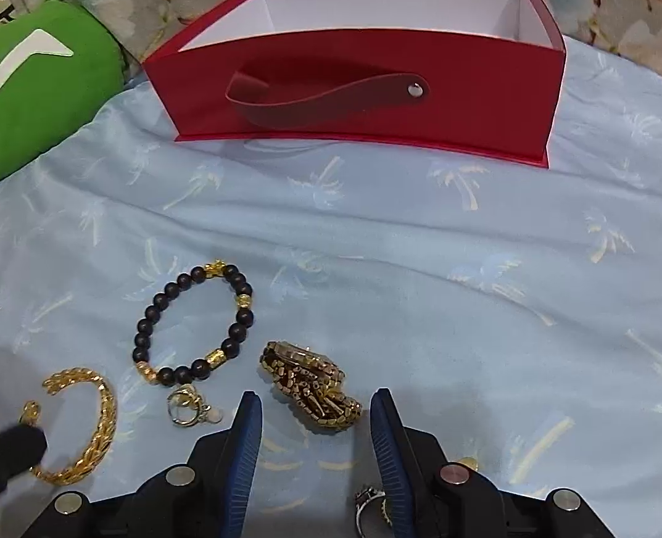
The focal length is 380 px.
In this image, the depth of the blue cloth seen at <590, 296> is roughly 155 mm.
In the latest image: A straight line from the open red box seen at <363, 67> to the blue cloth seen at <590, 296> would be 193 mm long.
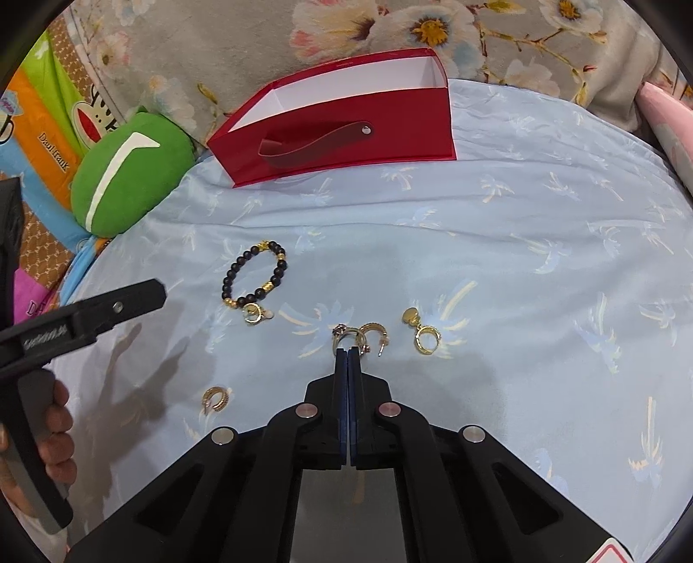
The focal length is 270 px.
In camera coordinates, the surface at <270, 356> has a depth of 158 mm.
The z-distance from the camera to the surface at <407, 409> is 77 mm.
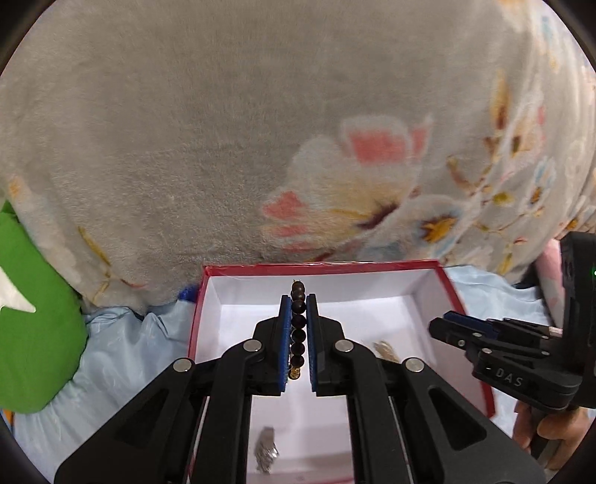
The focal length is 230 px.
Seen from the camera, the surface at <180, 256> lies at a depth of 253 mm.
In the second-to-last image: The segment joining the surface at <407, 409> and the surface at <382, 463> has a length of 19 mm.
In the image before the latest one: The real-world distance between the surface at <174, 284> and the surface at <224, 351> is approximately 128 mm.
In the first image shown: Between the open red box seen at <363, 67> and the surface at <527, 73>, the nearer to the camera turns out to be the surface at <527, 73>.
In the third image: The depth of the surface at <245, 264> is 292 mm.
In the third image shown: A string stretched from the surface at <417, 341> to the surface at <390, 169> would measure 251 mm.
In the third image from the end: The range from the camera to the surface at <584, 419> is 114 mm.
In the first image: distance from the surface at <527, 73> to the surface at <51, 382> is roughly 317 mm
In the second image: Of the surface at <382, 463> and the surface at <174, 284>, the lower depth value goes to the surface at <382, 463>.
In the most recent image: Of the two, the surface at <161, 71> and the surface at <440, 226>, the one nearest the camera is the surface at <161, 71>.
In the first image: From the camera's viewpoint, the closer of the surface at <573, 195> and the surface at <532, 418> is the surface at <532, 418>.
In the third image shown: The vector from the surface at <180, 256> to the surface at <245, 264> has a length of 86 mm.
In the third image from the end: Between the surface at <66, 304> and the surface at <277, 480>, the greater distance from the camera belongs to the surface at <66, 304>.
